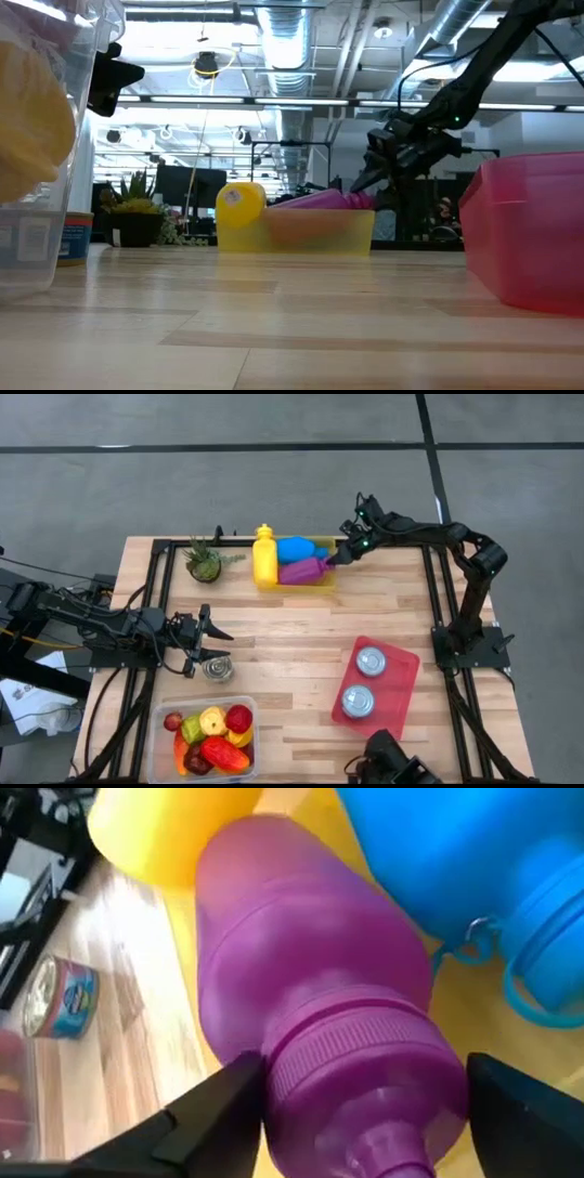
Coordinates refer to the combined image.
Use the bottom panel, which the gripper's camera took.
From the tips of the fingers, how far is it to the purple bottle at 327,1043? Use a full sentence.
The purple bottle at 327,1043 is located 2.2 cm from the end effector's fingertips.
